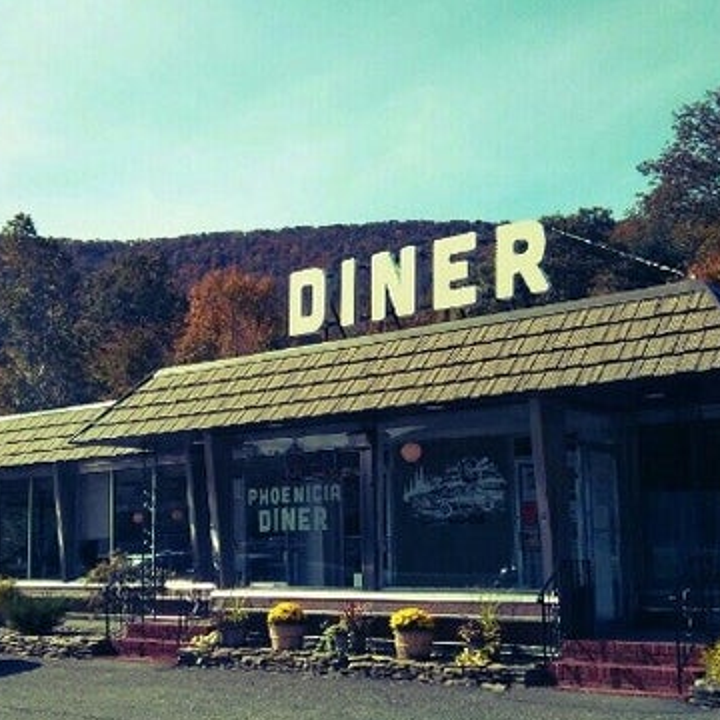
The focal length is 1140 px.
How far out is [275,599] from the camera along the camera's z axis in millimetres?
17204

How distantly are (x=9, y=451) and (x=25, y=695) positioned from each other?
38.7 ft

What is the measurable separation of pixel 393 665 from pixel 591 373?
435cm

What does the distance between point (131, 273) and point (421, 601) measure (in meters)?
63.3

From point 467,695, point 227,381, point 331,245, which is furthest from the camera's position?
point 331,245

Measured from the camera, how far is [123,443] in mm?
20069

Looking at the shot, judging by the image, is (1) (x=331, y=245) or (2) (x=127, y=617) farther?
(1) (x=331, y=245)

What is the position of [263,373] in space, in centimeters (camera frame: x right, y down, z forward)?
(-154, 21, 1820)

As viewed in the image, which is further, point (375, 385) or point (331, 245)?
point (331, 245)

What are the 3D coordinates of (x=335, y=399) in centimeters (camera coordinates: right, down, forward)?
(-36, 56, 1642)

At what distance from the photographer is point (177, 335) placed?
7570 centimetres

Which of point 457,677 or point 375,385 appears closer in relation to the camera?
point 457,677

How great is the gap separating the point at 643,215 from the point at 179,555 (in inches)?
1881

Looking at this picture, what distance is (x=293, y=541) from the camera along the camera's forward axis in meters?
18.2

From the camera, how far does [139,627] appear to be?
17.5 m

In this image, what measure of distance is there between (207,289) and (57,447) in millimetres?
52107

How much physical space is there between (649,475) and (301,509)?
5.47 meters

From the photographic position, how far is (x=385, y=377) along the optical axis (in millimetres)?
16213

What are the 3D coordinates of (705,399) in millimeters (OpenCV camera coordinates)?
(4682, 533, 15589)

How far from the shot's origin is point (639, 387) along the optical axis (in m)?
14.8

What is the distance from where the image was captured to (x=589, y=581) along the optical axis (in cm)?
1417

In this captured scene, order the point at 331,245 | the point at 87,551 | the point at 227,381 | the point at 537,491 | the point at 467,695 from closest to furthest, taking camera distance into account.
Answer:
the point at 467,695 → the point at 537,491 → the point at 227,381 → the point at 87,551 → the point at 331,245

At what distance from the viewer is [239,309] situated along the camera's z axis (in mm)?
72221
